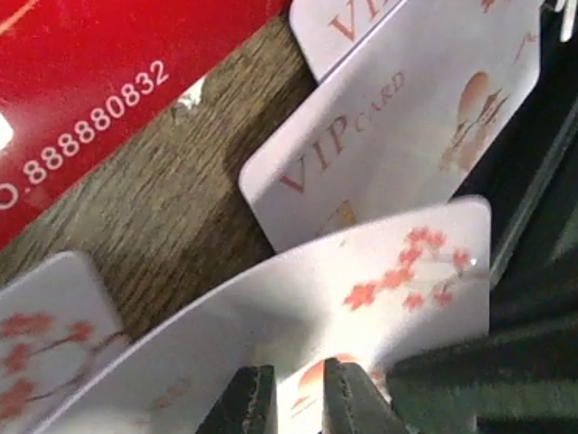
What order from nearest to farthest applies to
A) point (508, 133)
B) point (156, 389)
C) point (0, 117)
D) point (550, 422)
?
point (0, 117) < point (156, 389) < point (550, 422) < point (508, 133)

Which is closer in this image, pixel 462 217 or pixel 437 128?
pixel 462 217

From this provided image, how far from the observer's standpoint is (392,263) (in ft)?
0.305

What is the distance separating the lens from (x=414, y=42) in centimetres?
10.3

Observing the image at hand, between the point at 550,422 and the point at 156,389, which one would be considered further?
the point at 550,422

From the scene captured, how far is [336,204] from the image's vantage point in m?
0.103

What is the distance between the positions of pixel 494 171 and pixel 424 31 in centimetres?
7.6

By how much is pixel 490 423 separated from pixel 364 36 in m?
0.068

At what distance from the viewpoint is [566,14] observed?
0.153 m

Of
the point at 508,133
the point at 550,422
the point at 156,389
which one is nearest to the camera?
the point at 156,389

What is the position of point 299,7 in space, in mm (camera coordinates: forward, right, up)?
(81, 1, 29)

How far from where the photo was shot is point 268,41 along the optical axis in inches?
3.21

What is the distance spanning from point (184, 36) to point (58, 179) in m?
0.022

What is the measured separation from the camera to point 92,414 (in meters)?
0.077

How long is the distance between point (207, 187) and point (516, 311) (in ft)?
0.185

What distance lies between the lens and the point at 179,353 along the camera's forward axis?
0.083m

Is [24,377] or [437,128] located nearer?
[24,377]

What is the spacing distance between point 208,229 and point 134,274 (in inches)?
0.49

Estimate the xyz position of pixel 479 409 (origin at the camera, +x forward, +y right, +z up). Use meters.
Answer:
(0.098, 0.030, -0.030)

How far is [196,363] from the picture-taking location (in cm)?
8.5

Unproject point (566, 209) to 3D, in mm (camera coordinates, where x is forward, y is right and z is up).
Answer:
(176, 81, 2)

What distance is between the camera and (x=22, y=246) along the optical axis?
6.6 centimetres
